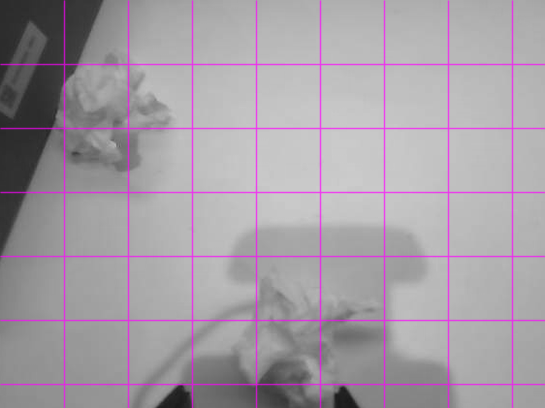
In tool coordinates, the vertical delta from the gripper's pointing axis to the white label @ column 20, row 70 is 0.041 metres up.
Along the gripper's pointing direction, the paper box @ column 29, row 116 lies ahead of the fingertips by 0.137 metres.
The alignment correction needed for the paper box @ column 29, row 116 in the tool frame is 0.122 metres left and 0.020 metres up.
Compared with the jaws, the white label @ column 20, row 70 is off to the left.
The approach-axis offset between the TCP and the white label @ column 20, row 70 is 0.136 metres.
